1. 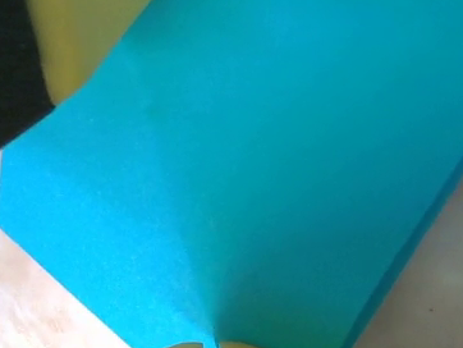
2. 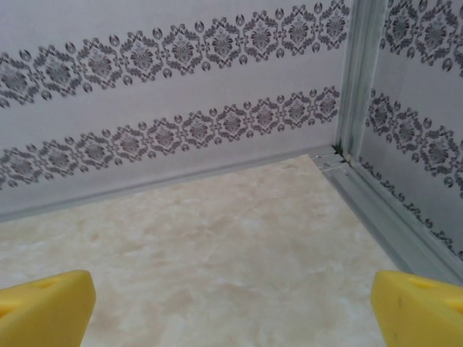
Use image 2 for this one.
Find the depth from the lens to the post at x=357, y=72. roughly 19.9 inches
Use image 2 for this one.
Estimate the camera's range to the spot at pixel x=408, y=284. roughly 3.0 inches
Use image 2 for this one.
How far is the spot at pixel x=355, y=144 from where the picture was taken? roughly 22.9 inches
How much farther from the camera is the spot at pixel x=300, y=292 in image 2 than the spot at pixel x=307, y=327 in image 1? 9.6 inches
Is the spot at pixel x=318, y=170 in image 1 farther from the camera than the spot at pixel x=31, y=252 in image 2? no
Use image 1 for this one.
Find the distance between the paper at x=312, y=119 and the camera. roughly 3.1 inches
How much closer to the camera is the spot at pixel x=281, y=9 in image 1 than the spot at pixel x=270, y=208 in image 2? 14.5 inches
